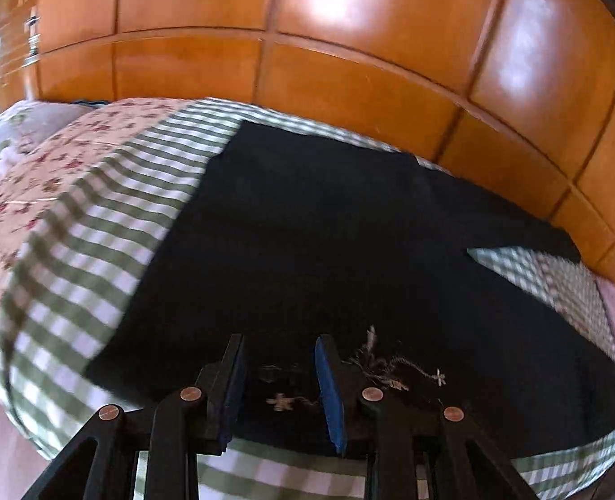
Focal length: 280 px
the depth at the point at x=380, y=423 in mm? Answer: 62 millimeters
Tell me which of the point at x=140, y=282 and the point at x=115, y=112 sits nearer to the lens. Answer: The point at x=140, y=282
Camera-to-point at x=505, y=236 range in mm? Answer: 350 millimeters
How far away does the point at x=155, y=216 sit from the point where this was shot in mm? Answer: 234 millimeters
